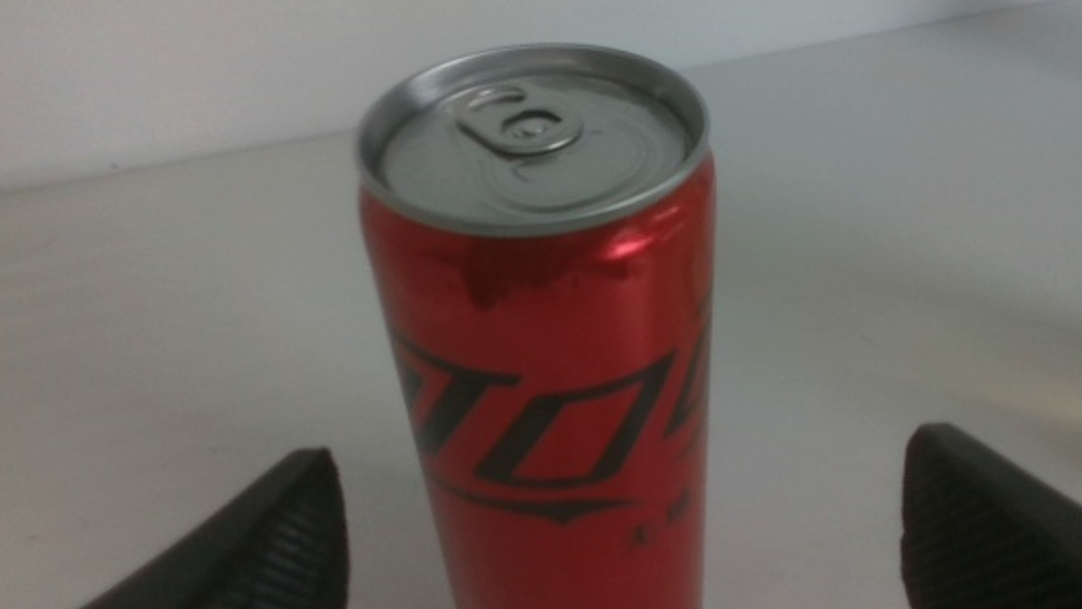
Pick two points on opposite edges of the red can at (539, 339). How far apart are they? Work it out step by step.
Real span ≈ 5.3 cm
Edges: (390, 339), (709, 339)
Span in pixels = 709 − 390 = 319 px
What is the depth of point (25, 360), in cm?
33.0
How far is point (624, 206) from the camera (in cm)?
12.9
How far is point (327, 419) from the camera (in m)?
0.300
